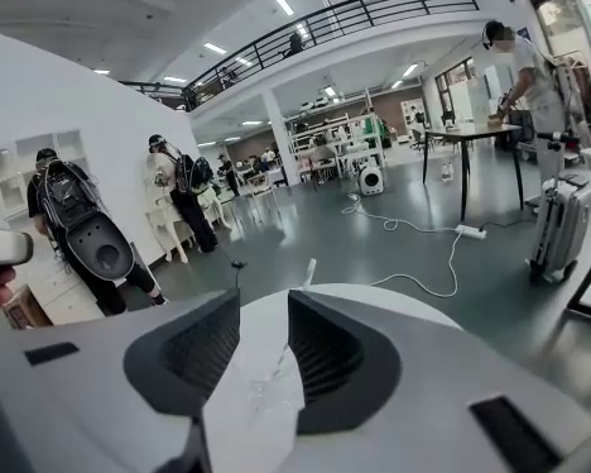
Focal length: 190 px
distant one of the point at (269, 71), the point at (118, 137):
the point at (269, 71)
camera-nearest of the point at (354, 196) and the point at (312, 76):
the point at (354, 196)
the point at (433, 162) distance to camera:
3.34 metres
